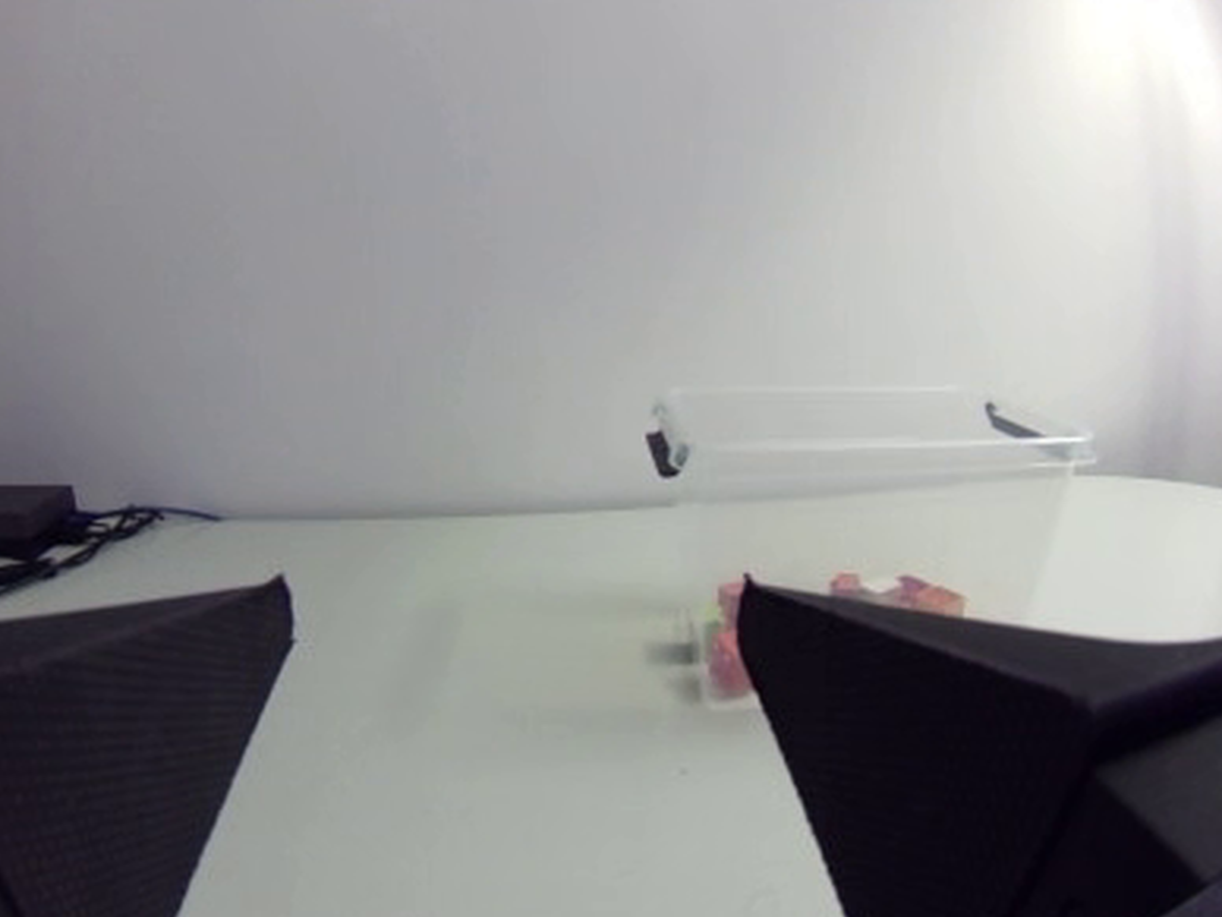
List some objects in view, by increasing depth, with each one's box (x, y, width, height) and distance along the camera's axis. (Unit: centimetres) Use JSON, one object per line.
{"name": "clear plastic bin", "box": [649, 388, 447, 315], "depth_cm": 35.3}
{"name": "pink object", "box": [888, 577, 79, 41], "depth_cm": 37.7}
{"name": "pink object", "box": [709, 627, 44, 73], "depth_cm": 41.1}

